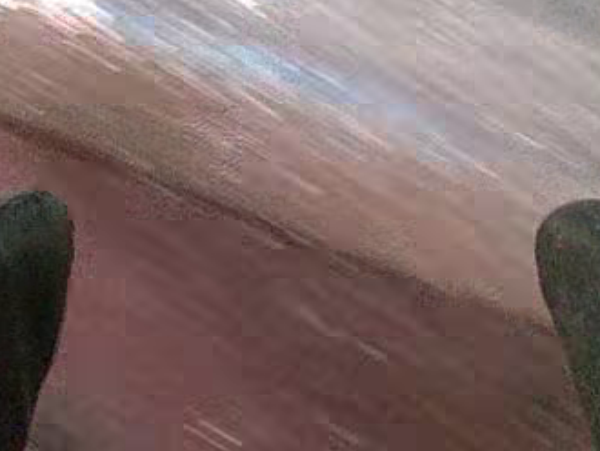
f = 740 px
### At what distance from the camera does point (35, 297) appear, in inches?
around 3.4 in

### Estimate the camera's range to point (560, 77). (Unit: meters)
around 0.277 m

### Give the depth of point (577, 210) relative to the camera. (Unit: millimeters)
around 102 mm

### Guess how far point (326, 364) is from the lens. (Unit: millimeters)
around 306 mm

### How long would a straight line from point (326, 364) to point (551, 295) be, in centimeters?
around 20.7 cm

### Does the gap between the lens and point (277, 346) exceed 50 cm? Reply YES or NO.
NO

